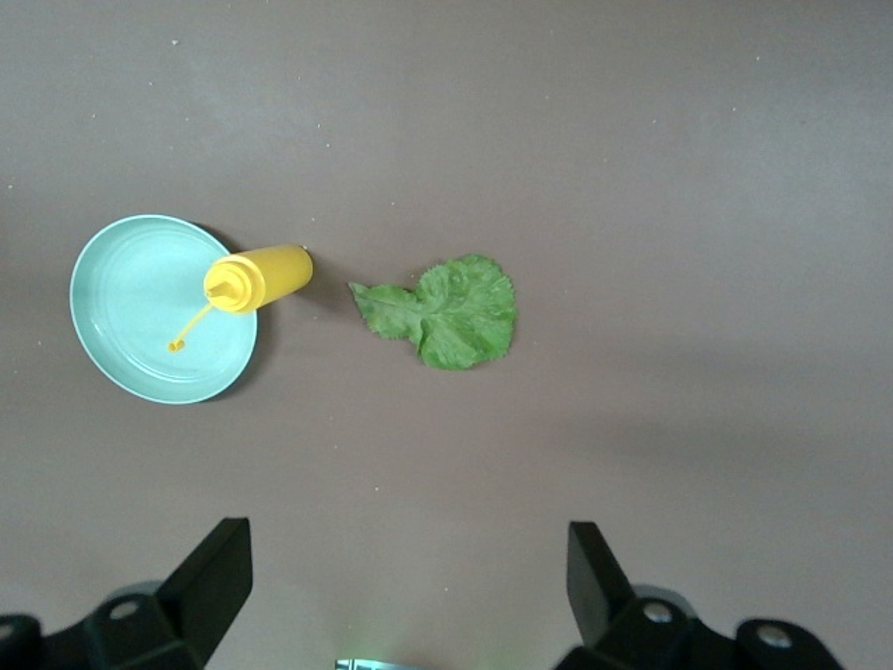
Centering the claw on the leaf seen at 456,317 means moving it 2.1 centimeters right and 3.5 centimeters up.
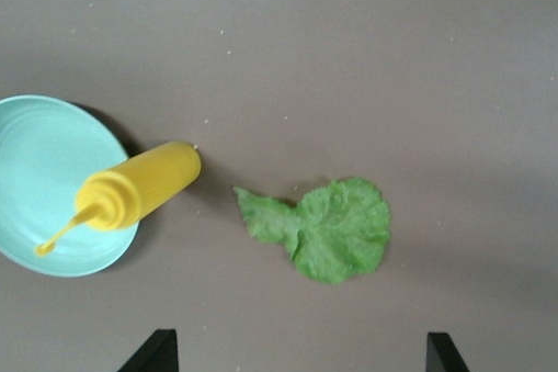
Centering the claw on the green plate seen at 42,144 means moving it 29.7 centimeters left and 7.2 centimeters up.
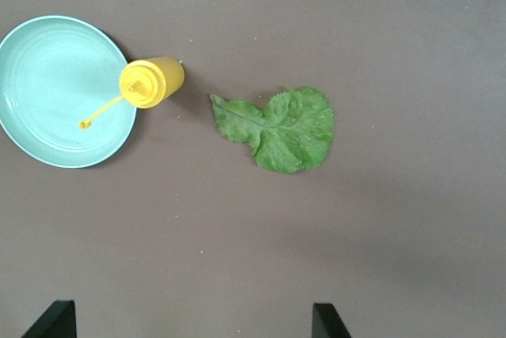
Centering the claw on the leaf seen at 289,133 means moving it 10.1 centimeters right and 5.9 centimeters up.
